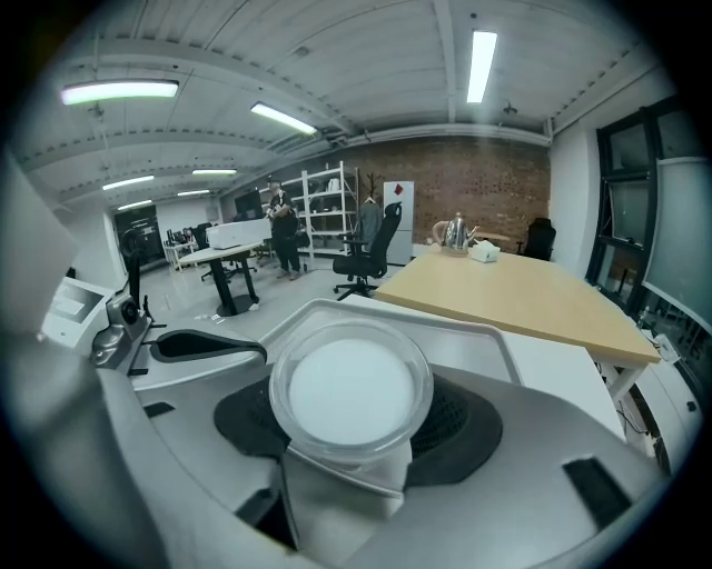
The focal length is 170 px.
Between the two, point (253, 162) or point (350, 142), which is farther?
point (253, 162)

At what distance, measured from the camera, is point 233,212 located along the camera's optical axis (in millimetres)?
5659

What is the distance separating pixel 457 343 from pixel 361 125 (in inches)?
160.98

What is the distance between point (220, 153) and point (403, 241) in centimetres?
485.0

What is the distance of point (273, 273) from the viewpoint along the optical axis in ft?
9.795

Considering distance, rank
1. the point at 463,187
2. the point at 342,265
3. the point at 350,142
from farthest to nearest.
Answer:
the point at 350,142
the point at 463,187
the point at 342,265

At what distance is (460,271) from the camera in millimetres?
632

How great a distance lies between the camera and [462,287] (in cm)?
49.6

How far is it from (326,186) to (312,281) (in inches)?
94.83

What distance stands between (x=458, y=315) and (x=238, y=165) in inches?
246.04

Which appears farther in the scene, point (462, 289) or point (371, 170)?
point (371, 170)

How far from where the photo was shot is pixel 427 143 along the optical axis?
8.410 feet

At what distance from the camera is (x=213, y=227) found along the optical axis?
149.9cm

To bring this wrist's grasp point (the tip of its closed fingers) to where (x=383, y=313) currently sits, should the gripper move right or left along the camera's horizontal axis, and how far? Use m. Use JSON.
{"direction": "right", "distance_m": 0.062}

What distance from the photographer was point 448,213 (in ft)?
9.488

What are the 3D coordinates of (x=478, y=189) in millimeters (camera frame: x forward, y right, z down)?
(2464, 2260, -1660)

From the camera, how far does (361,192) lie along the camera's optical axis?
353.2cm

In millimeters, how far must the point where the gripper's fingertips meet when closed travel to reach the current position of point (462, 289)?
506

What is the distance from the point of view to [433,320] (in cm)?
29.4

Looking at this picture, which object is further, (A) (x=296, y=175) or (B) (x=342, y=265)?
(A) (x=296, y=175)

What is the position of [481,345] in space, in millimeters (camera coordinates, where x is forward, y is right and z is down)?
(235, 211, 111)

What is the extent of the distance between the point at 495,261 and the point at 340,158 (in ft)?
12.925

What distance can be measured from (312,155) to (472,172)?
3604 millimetres

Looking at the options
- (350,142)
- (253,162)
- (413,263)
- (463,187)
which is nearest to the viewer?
(413,263)

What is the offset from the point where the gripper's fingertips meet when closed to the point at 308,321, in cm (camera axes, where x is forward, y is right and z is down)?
(21.5, -8.7, 3.1)

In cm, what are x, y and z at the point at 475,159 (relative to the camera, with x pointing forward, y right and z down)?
(228.4, 217.9, -219.4)

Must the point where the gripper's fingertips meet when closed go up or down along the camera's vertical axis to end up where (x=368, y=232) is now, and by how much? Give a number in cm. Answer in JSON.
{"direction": "up", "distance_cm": 95.2}
